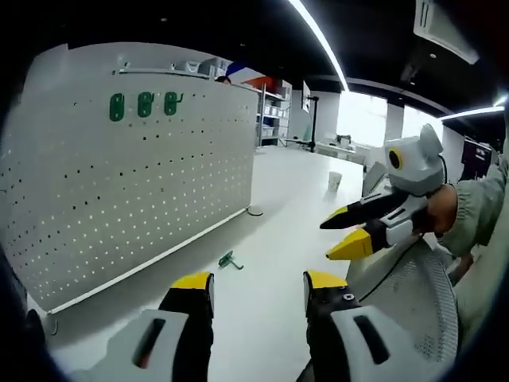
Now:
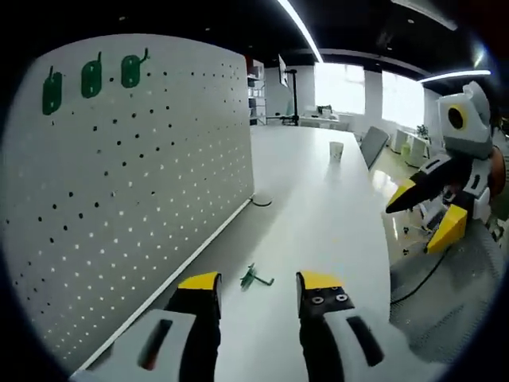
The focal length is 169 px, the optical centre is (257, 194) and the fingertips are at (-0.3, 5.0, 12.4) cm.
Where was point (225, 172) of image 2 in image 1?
[227, 183]
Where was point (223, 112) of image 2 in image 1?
[234, 140]
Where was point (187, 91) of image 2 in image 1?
[209, 123]
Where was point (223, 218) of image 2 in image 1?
[218, 219]
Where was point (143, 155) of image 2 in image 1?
[160, 163]
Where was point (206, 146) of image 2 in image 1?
[215, 161]
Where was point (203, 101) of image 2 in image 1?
[219, 131]
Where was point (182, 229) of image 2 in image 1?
[178, 221]
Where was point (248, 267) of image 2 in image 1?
[227, 253]
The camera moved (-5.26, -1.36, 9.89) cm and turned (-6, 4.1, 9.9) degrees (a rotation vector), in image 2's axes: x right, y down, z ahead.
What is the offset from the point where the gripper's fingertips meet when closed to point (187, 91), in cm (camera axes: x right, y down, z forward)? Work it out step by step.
In image 1: (209, 123)
Lens distortion: too large to triangulate
Depth: about 19.7 cm
Right of the camera: about -10.2 cm
Down from the camera: about -14.9 cm
From the fingertips = (right, down, depth) - fingertips = (-10.2, -14.9, 19.7) - (-0.3, 5.0, 12.4) = (-9.9, -19.9, 7.3) cm
Is that point where the fingertips would close? no
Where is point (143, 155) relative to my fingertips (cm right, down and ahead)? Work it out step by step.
In image 1: (160, 163)
Lens distortion: too large to triangulate
Depth: about 16.7 cm
Right of the camera: about -13.8 cm
Down from the camera: about -4.7 cm
From the fingertips = (right, down, depth) - fingertips = (-13.8, -4.7, 16.7) - (-0.3, 5.0, 12.4) = (-13.5, -9.7, 4.3) cm
Is that point where the fingertips would close? no
